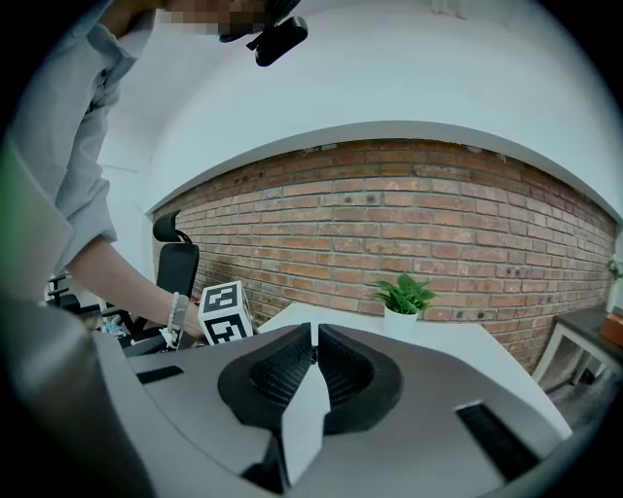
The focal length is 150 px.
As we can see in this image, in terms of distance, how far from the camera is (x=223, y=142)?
0.630 m

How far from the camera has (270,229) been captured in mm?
708

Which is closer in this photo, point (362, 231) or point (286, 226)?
point (362, 231)

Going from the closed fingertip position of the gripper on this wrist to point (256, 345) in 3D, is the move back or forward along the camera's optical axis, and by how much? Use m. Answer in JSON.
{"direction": "back", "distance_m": 0.035}

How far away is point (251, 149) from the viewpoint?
556 millimetres

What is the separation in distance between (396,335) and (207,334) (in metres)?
0.480

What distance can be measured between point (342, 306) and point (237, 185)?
2.926ft

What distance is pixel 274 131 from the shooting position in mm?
500

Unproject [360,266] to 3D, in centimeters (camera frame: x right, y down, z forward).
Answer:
(18.7, 6.3, 55.0)

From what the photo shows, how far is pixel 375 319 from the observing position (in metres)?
0.519

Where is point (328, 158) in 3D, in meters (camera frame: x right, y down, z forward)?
(0.070, -0.398, 0.573)

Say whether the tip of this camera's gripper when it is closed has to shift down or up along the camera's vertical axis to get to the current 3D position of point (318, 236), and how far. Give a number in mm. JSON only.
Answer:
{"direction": "up", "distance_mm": 107}

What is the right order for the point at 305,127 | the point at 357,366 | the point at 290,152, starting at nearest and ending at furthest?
the point at 357,366 → the point at 305,127 → the point at 290,152

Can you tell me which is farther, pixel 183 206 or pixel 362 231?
pixel 183 206

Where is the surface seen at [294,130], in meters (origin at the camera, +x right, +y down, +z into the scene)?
(-0.068, -0.456, 0.469)

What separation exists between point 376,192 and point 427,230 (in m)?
0.238

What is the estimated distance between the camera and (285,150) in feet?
1.917

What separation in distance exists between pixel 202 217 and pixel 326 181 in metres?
0.997

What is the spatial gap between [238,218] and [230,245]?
180 millimetres

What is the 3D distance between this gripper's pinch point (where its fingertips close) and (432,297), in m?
0.435

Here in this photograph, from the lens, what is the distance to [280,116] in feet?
1.584

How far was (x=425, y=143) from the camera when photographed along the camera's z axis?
417 millimetres

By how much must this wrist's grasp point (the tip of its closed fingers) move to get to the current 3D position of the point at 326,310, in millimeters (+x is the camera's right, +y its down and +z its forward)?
(69, 211, 498)

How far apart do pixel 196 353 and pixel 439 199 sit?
2.247ft

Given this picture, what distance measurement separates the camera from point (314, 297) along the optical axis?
63.4cm

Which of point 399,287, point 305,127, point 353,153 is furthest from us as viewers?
point 353,153

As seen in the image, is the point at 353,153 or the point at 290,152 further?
the point at 290,152
